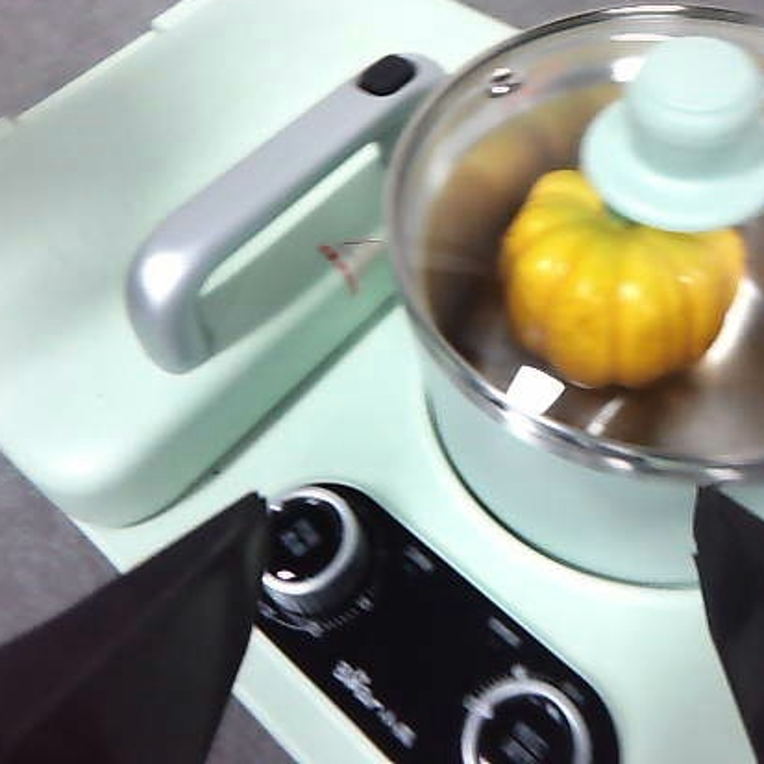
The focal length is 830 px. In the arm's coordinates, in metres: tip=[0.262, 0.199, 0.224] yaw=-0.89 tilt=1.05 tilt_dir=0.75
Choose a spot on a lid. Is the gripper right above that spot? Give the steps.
Lid: at (685, 156)
Where the gripper would land: (527, 725)
Gap right in the picture ≈ 0.045 m
Gap up in the picture ≈ 0.097 m
Picture right, in the arm's axes = (cos(yaw), sin(yaw)) = (cos(-0.89), sin(-0.89)) = (0.629, -0.777)
Picture up, in the arm's axes = (-sin(yaw), cos(yaw)) = (0.777, 0.629)
Move = gap right × picture right + gap up × picture up = 0.045 × (0.629, -0.777) + 0.097 × (0.777, 0.629) = (0.104, 0.026) m
Goal = tip + move = (0.262, 0.199) + (0.104, 0.026) = (0.366, 0.225) m
Length of the move = √(0.104² + 0.026²) = 0.107 m
Lined up (within 0.02 m)? 0.107 ≥ 0.02, so no
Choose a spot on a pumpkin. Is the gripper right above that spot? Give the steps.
Pumpkin: at (618, 300)
Where the gripper would land: (527, 725)
Gap right in the picture ≈ 0.034 m
Gap up in the picture ≈ 0.113 m
Picture right, in the arm's axes = (cos(yaw), sin(yaw)) = (cos(-0.89), sin(-0.89)) = (0.629, -0.777)
Picture up, in the arm's axes = (-sin(yaw), cos(yaw)) = (0.777, 0.629)
Move = gap right × picture right + gap up × picture up = 0.034 × (0.629, -0.777) + 0.113 × (0.777, 0.629) = (0.109, 0.045) m
Goal = tip + move = (0.262, 0.199) + (0.109, 0.045) = (0.371, 0.244) m
Length of the move = √(0.109² + 0.045²) = 0.118 m
Lined up (within 0.02 m)? 0.118 ≥ 0.02, so no
